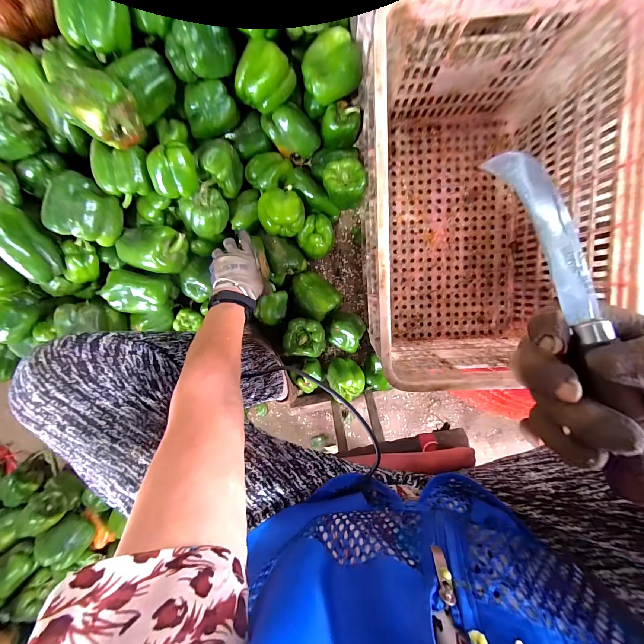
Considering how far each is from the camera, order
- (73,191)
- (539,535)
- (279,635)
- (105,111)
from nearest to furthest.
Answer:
(279,635) → (539,535) → (105,111) → (73,191)

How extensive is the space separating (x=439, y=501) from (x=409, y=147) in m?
0.66

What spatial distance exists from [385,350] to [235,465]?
0.26 meters

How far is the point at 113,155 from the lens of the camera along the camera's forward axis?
47.3cm

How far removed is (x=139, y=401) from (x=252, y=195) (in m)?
0.47

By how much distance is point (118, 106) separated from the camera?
0.43 m

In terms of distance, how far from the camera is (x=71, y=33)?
40.4cm

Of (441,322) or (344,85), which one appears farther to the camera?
(441,322)

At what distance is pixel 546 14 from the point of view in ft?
1.27

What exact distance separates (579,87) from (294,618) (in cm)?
74.7

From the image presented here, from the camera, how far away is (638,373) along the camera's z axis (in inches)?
5.22

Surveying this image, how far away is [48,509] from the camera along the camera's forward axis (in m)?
0.65

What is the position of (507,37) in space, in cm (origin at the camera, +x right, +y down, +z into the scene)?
(27.5, -42.1, 42.4)

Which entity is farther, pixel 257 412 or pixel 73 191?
pixel 257 412

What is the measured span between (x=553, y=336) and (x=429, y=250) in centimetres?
53.5

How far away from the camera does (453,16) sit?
385mm

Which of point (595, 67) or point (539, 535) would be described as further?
point (595, 67)

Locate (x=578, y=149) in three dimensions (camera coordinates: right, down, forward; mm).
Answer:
(413, -278, 462)

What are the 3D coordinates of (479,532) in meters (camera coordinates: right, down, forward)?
(0.110, 0.146, 0.200)

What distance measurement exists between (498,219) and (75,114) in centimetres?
78.0

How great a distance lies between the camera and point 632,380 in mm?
134

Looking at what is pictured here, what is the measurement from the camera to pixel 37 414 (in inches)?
10.41

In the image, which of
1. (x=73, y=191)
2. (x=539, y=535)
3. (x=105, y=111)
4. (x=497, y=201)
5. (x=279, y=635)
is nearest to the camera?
(x=279, y=635)
